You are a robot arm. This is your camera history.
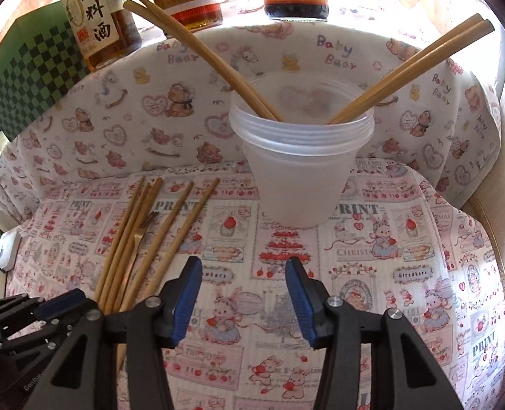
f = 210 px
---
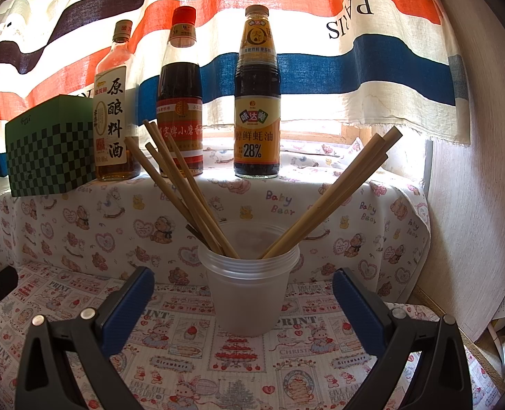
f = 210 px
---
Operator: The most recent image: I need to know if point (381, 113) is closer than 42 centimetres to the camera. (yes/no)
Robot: yes
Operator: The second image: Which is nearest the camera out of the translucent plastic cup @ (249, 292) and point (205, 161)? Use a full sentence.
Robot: Of the two, the translucent plastic cup @ (249, 292) and point (205, 161), the one nearest the camera is the translucent plastic cup @ (249, 292).
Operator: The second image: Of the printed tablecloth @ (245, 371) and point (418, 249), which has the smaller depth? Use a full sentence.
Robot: Looking at the printed tablecloth @ (245, 371) and point (418, 249), the camera sits closer to the printed tablecloth @ (245, 371).
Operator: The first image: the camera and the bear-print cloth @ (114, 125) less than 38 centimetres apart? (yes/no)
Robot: yes
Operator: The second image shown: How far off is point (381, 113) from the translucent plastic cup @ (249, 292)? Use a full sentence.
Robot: Taking depth into account, the translucent plastic cup @ (249, 292) and point (381, 113) are 22.5 centimetres apart.
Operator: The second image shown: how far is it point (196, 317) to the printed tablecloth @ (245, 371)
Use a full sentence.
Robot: The printed tablecloth @ (245, 371) lies at a distance from point (196, 317) of about 9.1 centimetres.
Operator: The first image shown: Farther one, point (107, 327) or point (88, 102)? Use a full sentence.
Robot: Out of point (107, 327) and point (88, 102), the one further from the camera is point (88, 102).
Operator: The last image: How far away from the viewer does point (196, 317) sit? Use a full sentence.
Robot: Point (196, 317) has a depth from the camera of 21.4 centimetres.
